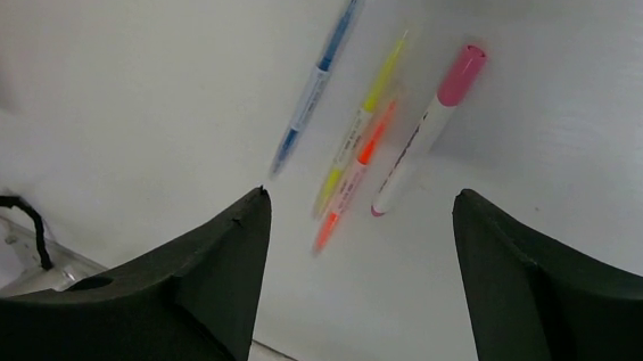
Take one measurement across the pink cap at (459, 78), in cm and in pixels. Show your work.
Real span ~ 3.3 cm
Endpoints: (443, 105), (478, 48)
Apparent span = sqrt((478 - 443)**2 + (105 - 48)**2) = 67 px
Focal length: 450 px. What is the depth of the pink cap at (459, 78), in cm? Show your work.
Distance = focal length * real span / apparent span = 450 * 3.3 / 67 = 22.2 cm
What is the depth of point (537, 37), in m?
0.198
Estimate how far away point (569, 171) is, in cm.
21.9
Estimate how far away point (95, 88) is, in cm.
36.5
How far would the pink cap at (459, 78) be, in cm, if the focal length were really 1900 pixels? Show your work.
Distance = focal length * real span / apparent span = 1900 * 3.3 / 67 = 93.6 cm
